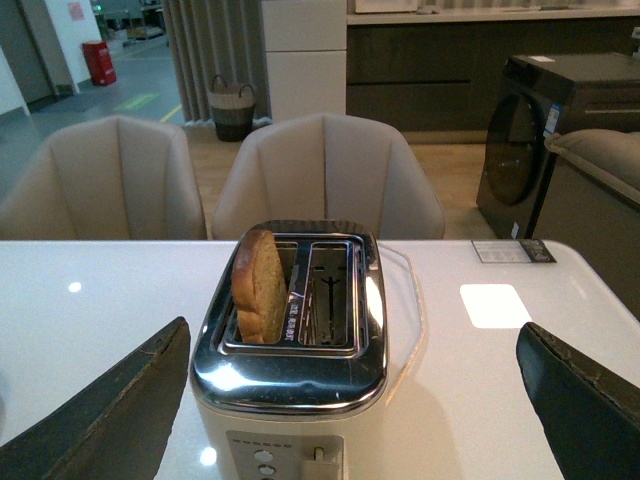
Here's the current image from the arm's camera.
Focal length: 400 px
Question: How far off is the spot at pixel [309, 130] from the spot at pixel [11, 314] in inches?
Answer: 26.0

Question: Guess how far the spot at pixel [557, 381] is from the lens. I need it in inches.
Answer: 3.3

Question: Please compare the spot at pixel [579, 315] and the spot at pixel [309, 130] and say which is nearer to the camera.
Answer: spot at pixel [579, 315]

Question: How long would a straight line from the spot at pixel [621, 403] to the spot at pixel [579, 315] be in inches?
Answer: 24.9

Question: Which lies at the greater depth: the spot at pixel [621, 403] or the spot at pixel [405, 397]?
Answer: spot at pixel [405, 397]

Question: Estimate, in the real 3D scene, the distance from the spot at pixel [557, 381] to the spot at pixel [194, 339]. I need it in inches.
Answer: 21.4

Question: Say the depth of the spot at pixel [194, 339]. I need it in inches.
Answer: 22.3

Question: Guess how far the spot at pixel [11, 314] is from the lens. I need it in inches.
Answer: 24.3

